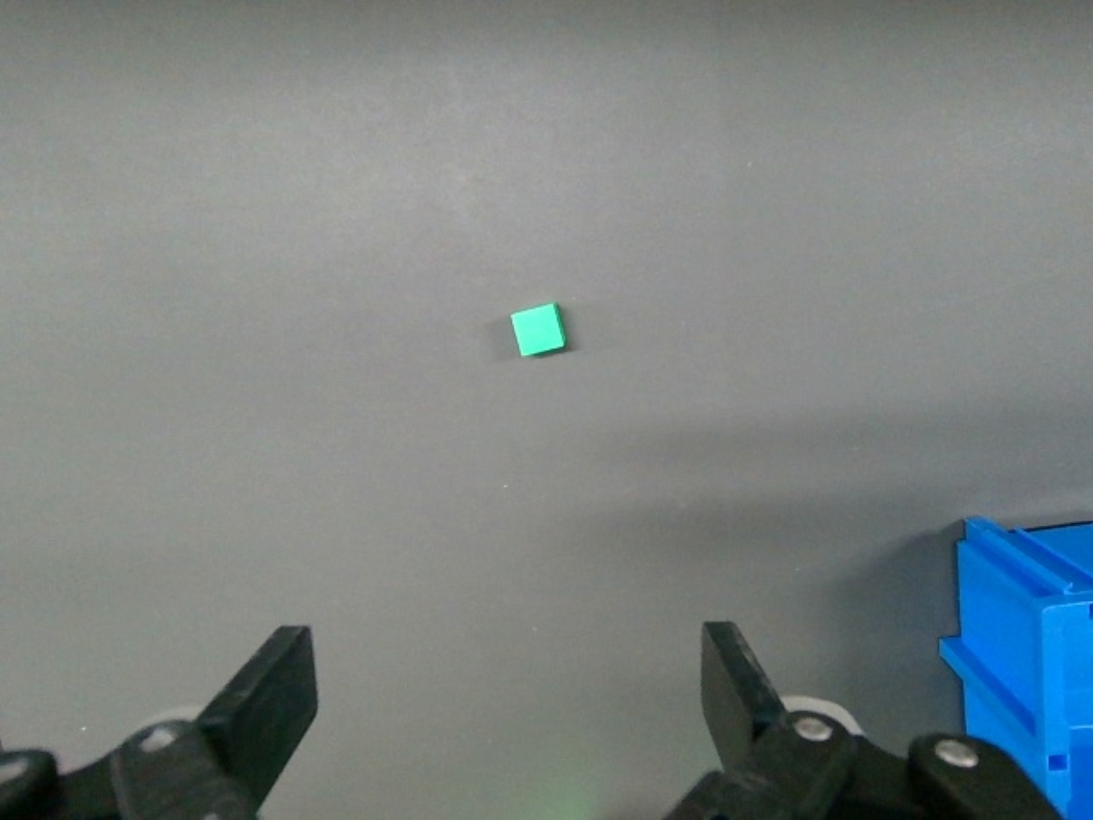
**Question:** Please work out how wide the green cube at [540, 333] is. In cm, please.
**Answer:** 3.9 cm

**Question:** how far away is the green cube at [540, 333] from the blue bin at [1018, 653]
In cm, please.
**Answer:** 44.6 cm

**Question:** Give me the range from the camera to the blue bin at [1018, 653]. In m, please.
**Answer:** 0.505 m

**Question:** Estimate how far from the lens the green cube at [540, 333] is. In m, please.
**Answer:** 0.536 m

